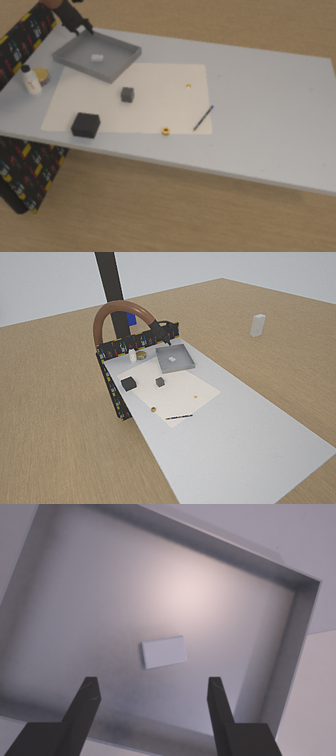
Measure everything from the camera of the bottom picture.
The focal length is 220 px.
Prompt: Would you say the spot at pixel (302, 747) or the block @ (164, 651) is farther from the camera? Answer in a sentence.
Response: The spot at pixel (302, 747) sits farther back.

Prompt: The tray @ (133, 597) — depth, in millimetres? Tell me briefly.
Response: 243 mm from the camera.

Prompt: camera to the spot at pixel (239, 562) distance pls
(in millimetres) Answer in a sentence.
Response: It's 262 mm away.

Prompt: For this image, determine the depth of the spot at pixel (308, 687). (in millimetres) Tell me briefly.
Response: Around 281 mm.

Prompt: Depth to the spot at pixel (89, 583), please. (in millimetres) Tell me briefly.
Response: Looks like 235 mm.

Prompt: What's the depth to the spot at pixel (89, 618), in millimetres? Tell me briefly.
Response: Roughly 235 mm.

